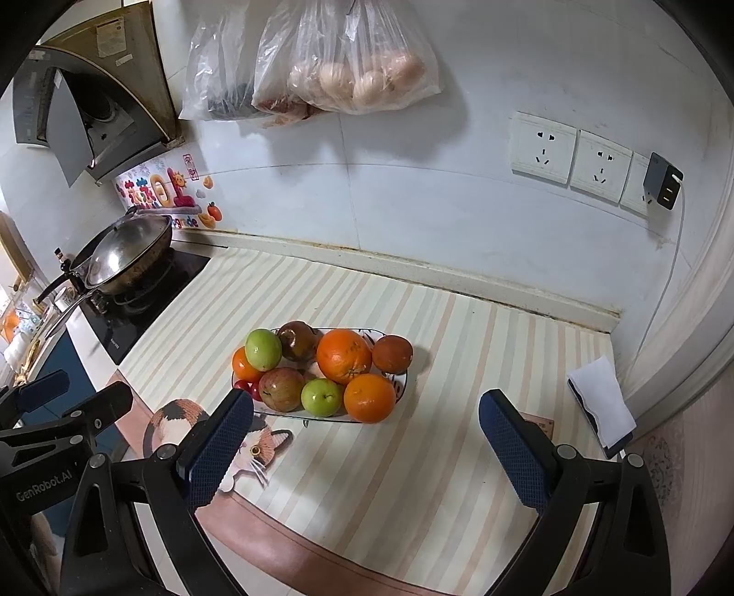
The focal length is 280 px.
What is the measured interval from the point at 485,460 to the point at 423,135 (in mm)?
458

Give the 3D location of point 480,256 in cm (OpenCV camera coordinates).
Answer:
(20.1, -9.5, 46.3)

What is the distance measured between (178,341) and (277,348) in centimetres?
31.2

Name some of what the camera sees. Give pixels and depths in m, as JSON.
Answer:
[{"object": "lidded wok", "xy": [123, 256], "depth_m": 0.500}, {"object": "cat-shaped mat", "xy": [257, 447], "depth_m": 0.361}, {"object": "white cloth", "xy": [601, 401], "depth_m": 0.313}, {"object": "red apple", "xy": [281, 389], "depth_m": 0.353}, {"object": "white oval plate", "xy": [404, 383], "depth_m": 0.384}]

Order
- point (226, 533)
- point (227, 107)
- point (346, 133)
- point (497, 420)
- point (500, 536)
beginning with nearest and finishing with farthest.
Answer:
point (497, 420) < point (500, 536) < point (226, 533) < point (227, 107) < point (346, 133)

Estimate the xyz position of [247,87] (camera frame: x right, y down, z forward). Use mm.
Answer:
(-160, -306, 275)

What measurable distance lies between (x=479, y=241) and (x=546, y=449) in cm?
42.6

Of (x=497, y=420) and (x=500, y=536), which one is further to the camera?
(x=500, y=536)

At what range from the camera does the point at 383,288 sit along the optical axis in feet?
1.82

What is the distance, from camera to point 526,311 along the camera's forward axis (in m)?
0.47

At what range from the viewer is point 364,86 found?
0.25 metres

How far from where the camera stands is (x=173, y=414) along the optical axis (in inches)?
15.84

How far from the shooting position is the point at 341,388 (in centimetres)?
36.5

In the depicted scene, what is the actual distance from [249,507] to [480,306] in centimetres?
50.2

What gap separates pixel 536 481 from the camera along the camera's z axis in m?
0.06

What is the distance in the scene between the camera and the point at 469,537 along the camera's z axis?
249 millimetres

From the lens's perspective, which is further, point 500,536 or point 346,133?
point 346,133

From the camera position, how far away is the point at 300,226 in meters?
0.59
